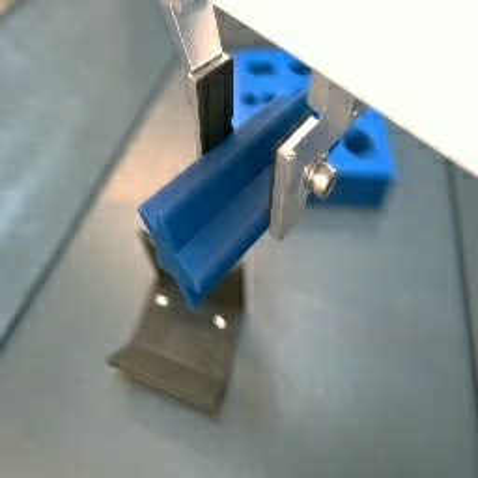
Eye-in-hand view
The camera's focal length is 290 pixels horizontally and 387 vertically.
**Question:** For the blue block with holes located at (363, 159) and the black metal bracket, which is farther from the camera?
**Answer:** The blue block with holes

